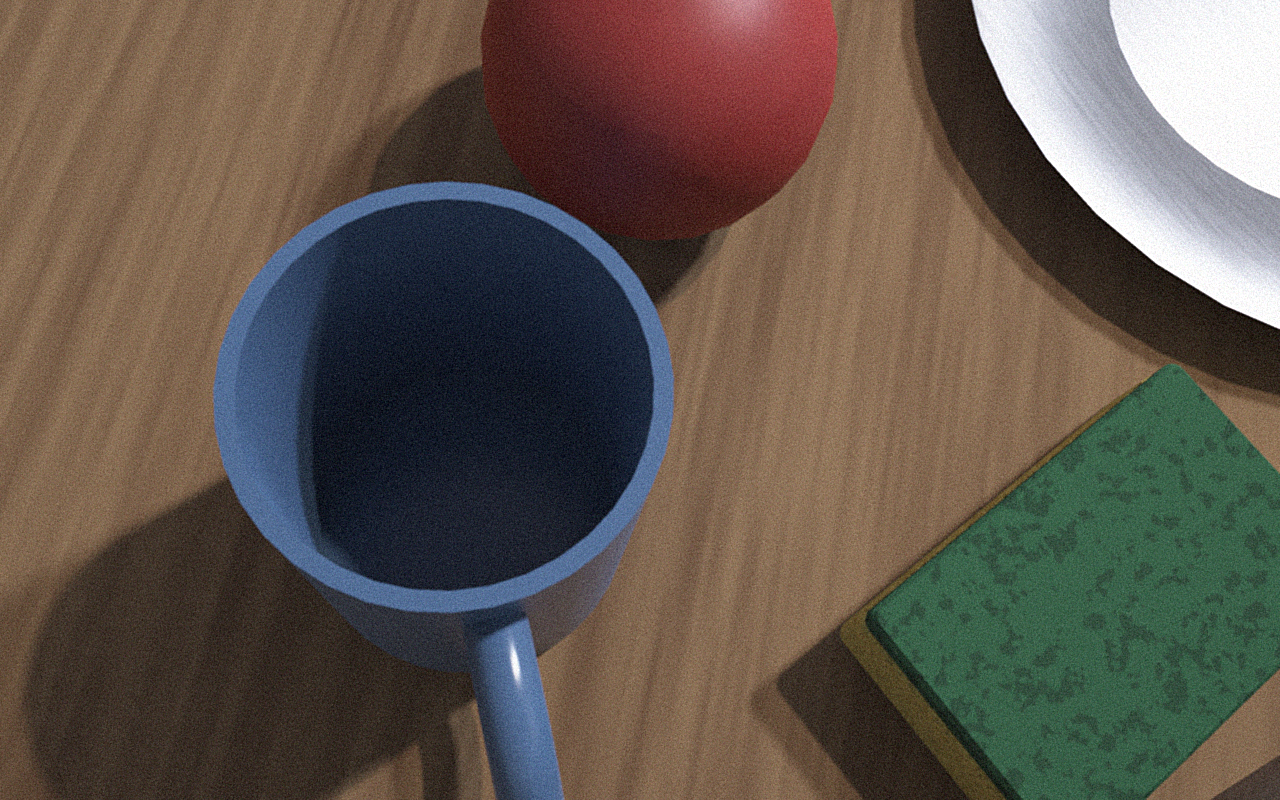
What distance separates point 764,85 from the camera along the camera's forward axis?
0.22 meters

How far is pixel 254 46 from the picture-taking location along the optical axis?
0.28 metres

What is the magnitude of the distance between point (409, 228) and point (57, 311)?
11.3cm

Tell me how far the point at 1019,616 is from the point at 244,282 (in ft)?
0.59

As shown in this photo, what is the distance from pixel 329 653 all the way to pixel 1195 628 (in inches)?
6.82

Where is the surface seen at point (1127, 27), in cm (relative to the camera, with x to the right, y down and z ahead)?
(12.6, -9.7, 30.6)

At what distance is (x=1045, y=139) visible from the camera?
0.28m

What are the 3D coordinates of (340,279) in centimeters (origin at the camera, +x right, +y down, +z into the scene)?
(-4.9, -2.0, 19.5)

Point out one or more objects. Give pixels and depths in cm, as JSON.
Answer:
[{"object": "mug", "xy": [451, 434], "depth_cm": 25.3}]

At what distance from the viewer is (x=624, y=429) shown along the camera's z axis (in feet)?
0.72

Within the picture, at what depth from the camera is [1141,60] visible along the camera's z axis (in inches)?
11.91

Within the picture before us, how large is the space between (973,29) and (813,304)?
0.09 m

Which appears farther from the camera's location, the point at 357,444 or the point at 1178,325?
the point at 1178,325

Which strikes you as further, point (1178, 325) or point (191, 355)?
point (1178, 325)

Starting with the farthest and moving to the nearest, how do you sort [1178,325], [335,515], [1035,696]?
[1178,325], [335,515], [1035,696]

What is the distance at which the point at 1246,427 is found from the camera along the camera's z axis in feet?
0.91

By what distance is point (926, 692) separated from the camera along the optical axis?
225 mm

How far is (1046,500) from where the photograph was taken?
23.8 centimetres
